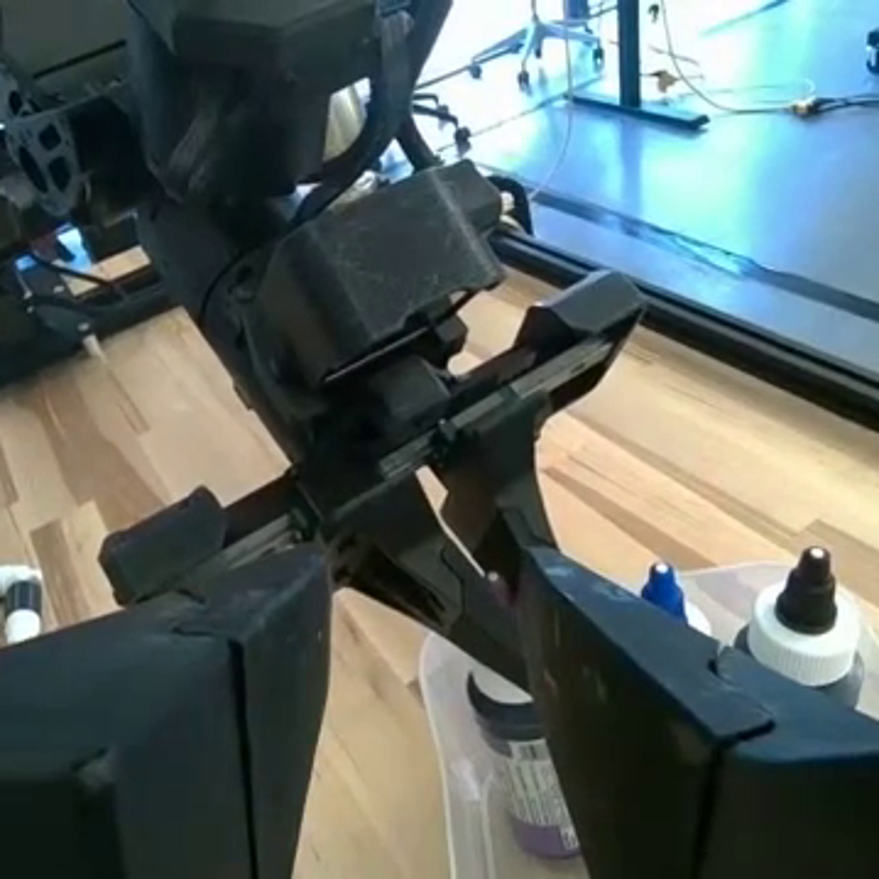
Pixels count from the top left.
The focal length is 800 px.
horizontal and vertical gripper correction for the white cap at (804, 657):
4.4 inches right, 3.0 inches down
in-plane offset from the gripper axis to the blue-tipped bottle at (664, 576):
2.9 inches right, 2.2 inches down
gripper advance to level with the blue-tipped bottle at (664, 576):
3.8 inches
